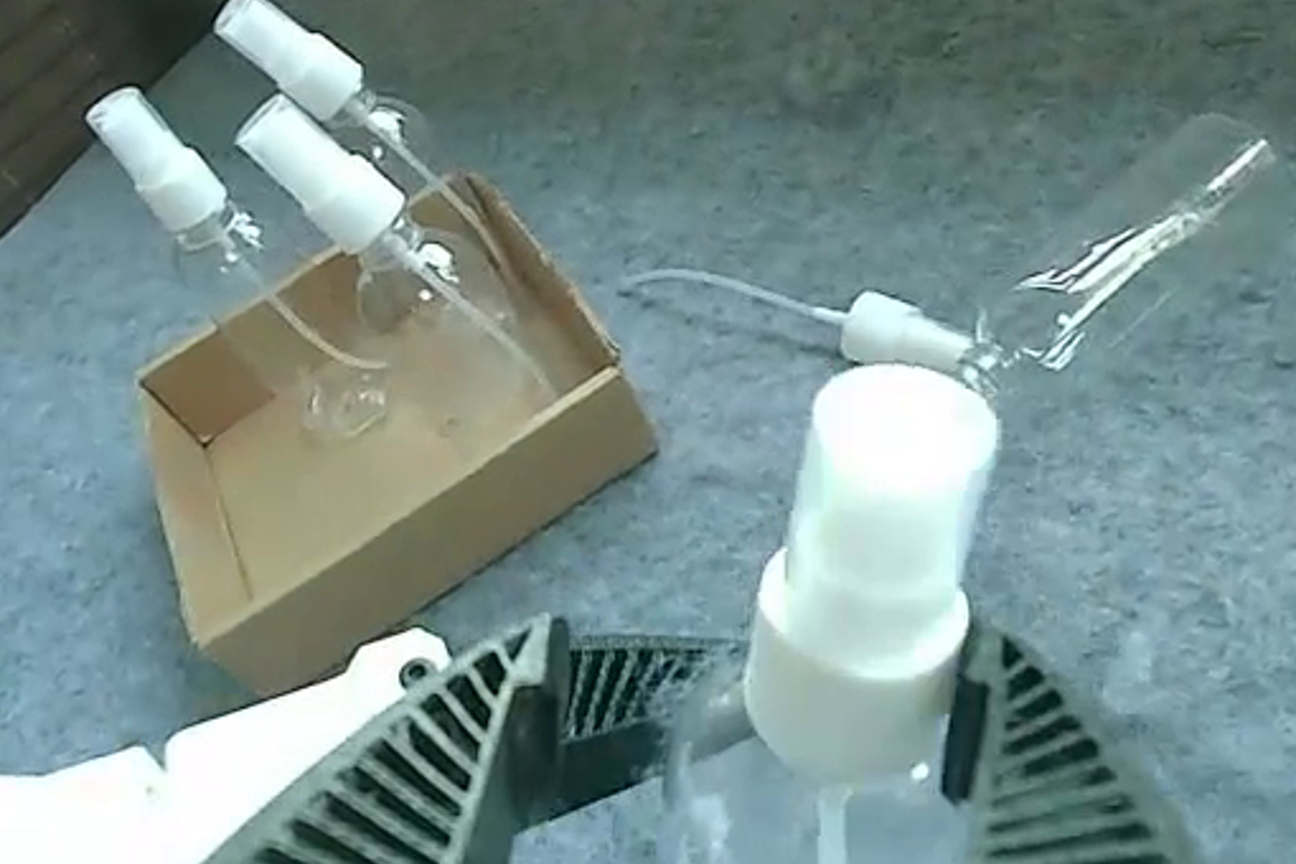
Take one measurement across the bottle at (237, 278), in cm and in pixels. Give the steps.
Physical size: about 14.4 cm
Opposite edges: (90, 112), (368, 426)
Size in the image = sqrt((368 - 90)^2 + (426 - 112)^2) = 419 px
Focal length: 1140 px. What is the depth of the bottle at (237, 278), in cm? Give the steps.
Depth = focal length * physical size / size in the image = 1140 * 14.4 / 419 = 39.2 cm
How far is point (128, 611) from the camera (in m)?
0.422
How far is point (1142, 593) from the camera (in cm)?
29.1
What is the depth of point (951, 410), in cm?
10.5
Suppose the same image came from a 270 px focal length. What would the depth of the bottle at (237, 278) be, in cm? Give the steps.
Depth = focal length * physical size / size in the image = 270 * 14.4 / 419 = 9.3 cm
